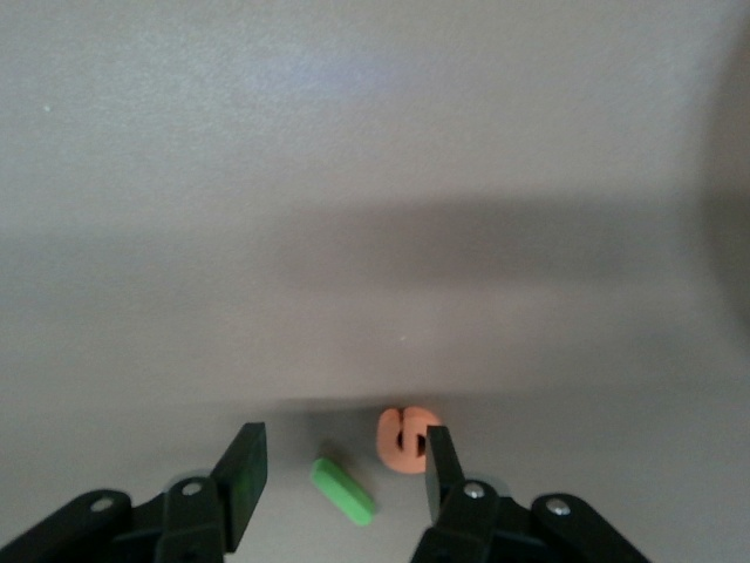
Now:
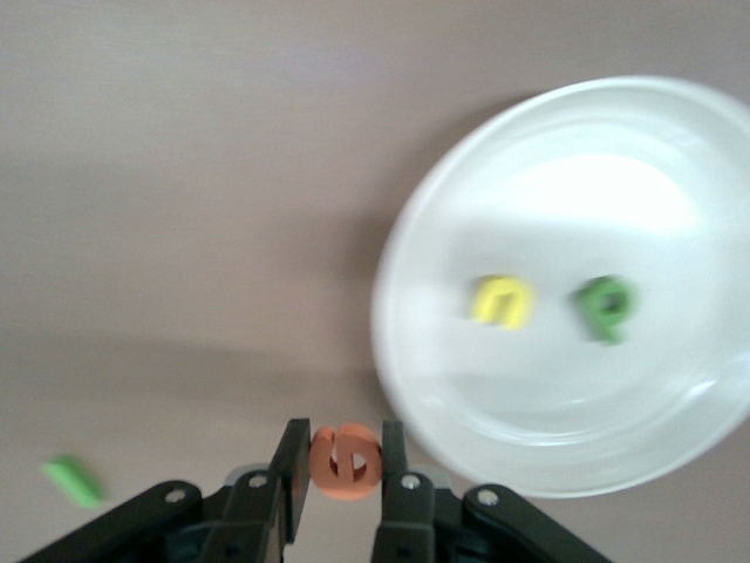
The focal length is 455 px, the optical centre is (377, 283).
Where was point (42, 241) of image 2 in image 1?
[286, 169]
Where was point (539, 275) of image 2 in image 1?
out of view
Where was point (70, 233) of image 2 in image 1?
[321, 152]
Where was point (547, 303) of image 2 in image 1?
out of view
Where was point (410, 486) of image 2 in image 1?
on the gripper
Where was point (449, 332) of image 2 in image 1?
out of view
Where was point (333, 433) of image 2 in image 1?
moved
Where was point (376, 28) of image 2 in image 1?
out of view
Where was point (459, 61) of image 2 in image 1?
out of view
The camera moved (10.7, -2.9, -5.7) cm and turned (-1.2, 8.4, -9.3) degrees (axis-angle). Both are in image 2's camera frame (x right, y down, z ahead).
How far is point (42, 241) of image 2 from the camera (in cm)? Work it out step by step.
Same point in image 1: (286, 169)
Lens distortion: small
Corrected for the turn = (286, 169) rotated by (1.2, -8.4, 9.3) degrees = (235, 135)
Disparity in x = 235 - 42 = 193 px
Pixels from centre = 235 - 377 = -142 px
Depth = (focal length * move right - pixels from centre * move ahead) / disparity = (455 * 10.7 - (-142) * (-5.7)) / 193 = (4868.5 - 809.4) / 193 = 4059.1 / 193 = 21.0 cm
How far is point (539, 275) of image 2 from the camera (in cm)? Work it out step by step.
Same point in image 1: out of view, so can't triangulate
Depth ≈ 21.8 cm
